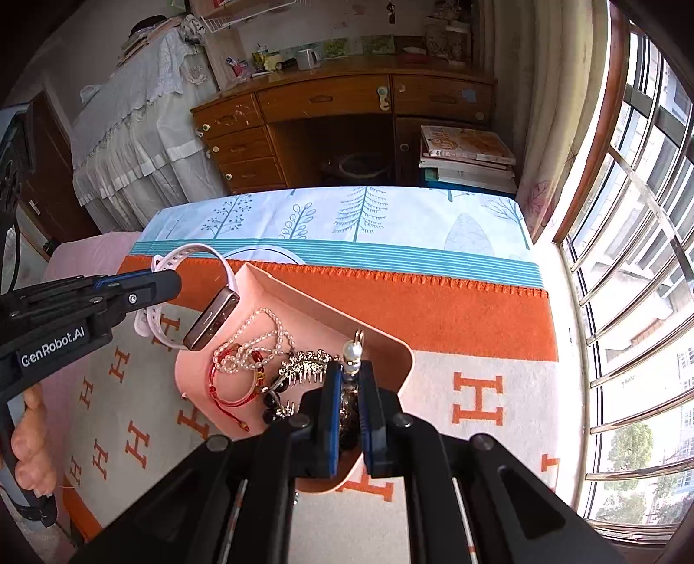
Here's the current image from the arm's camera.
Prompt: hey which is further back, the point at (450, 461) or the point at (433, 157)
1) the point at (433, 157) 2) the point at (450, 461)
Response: 1

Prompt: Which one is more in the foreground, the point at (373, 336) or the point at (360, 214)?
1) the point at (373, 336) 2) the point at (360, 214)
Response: 1

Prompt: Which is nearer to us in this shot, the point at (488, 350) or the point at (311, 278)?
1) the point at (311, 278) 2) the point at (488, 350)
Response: 2

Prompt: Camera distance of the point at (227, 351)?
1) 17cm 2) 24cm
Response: 2

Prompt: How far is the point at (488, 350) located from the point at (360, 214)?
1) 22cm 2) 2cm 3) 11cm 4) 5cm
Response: 1

